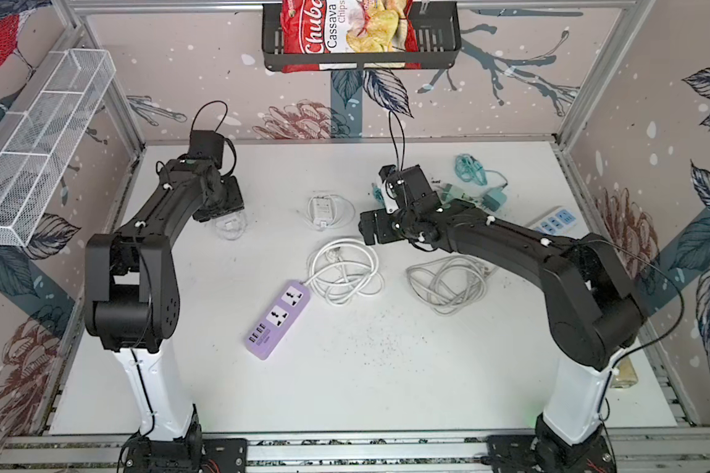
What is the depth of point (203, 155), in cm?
78.7
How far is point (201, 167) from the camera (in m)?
0.711
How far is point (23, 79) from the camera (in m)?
0.861
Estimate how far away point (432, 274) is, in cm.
97.5
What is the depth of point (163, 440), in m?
0.634
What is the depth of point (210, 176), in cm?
72.5
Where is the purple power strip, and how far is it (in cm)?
(277, 322), 88.0 cm
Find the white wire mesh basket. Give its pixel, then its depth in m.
(13, 194), 0.730 m
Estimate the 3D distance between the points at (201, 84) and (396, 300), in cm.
71.6
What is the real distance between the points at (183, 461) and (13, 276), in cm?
44.7
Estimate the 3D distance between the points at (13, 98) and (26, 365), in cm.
49.0
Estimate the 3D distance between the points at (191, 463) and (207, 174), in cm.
44.1
